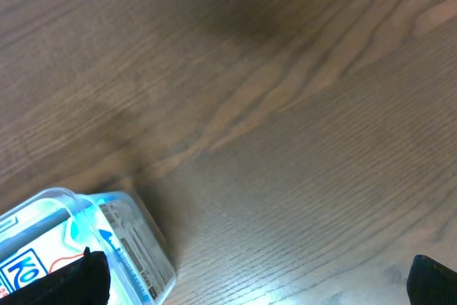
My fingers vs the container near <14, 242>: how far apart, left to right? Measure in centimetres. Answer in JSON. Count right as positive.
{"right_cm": -22.8}
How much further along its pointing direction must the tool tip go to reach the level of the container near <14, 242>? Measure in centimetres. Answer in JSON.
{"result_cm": 15.2}
